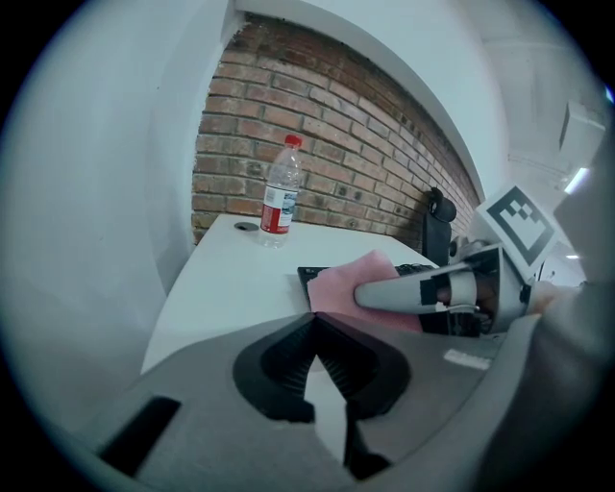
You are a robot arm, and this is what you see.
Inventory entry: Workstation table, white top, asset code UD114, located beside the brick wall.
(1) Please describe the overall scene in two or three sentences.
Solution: A wide-angle view shows a white tabletop set against a brick wall, with a clear plastic bottle standing towards the back. To the right, a grey gripper-like device bearing a black-and-white square marker is in contact with a pink cloth that rests over a dark object. Black gripper parts are visible in the foreground.
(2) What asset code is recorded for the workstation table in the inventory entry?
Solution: The recorded asset code is UD114.
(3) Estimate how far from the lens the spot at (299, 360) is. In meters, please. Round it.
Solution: 0.08 m
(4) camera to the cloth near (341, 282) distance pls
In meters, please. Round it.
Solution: 0.15 m
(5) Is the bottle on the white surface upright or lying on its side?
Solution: Upright
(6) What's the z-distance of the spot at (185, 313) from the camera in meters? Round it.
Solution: 0.13 m
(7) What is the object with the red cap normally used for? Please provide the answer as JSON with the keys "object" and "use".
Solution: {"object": "plastic bottle", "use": "holding drinking water or another beverage"}
